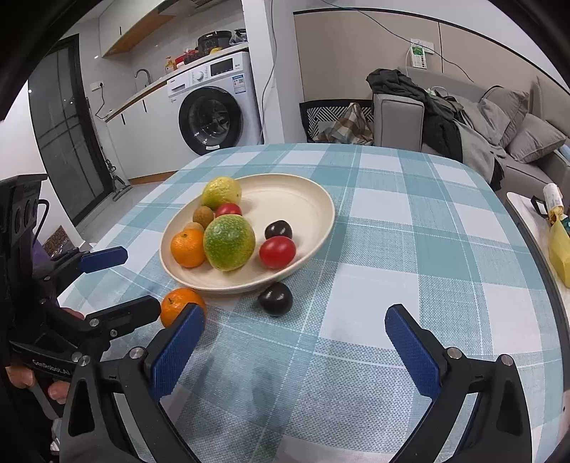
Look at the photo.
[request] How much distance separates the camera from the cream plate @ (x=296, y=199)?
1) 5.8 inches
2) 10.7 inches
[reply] 2
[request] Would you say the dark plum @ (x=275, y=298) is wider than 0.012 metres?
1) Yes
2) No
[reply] 1
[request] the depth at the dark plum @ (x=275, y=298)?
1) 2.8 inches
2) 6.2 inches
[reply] 2
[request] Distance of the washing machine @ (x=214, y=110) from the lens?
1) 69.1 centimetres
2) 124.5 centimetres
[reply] 2
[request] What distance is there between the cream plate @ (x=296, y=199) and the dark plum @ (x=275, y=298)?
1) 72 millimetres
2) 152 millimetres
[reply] 2
